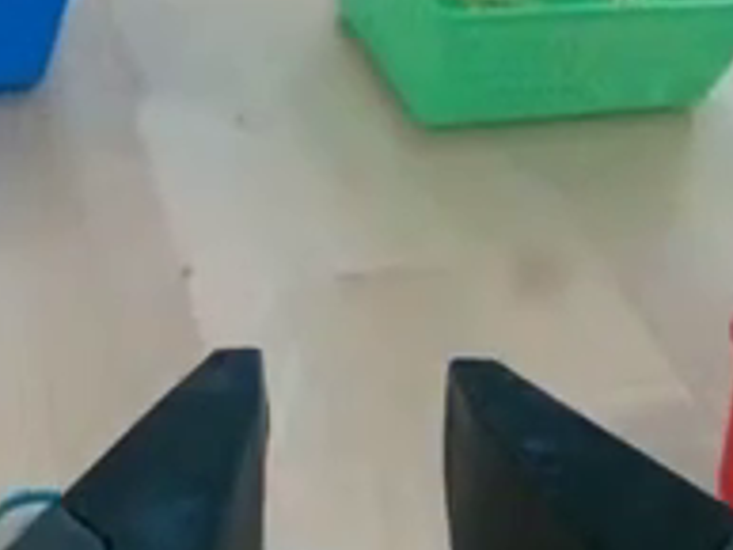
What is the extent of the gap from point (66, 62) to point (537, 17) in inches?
6.75

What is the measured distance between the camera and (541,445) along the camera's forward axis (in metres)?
0.088

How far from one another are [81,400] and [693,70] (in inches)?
10.75

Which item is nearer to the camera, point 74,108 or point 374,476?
point 374,476

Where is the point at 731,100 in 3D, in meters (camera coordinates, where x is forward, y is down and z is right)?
(0.515, -0.072, 0.147)

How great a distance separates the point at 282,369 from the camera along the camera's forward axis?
13.87 inches

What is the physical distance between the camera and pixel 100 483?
0.252 ft

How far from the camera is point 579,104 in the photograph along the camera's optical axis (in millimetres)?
470

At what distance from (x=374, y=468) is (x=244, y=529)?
0.838 feet

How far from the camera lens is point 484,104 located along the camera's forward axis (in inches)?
17.80

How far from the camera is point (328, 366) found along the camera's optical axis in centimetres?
35.6

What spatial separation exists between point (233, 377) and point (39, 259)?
11.07 inches

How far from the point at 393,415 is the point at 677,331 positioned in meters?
0.105

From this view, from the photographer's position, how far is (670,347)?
0.393 meters

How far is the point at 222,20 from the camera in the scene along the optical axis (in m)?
0.488

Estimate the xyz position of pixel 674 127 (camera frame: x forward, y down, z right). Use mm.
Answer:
(491, -59, 118)

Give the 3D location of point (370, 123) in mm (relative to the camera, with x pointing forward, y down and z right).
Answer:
(453, -56, 0)

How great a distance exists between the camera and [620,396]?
371 mm

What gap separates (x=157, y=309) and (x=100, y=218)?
44 millimetres
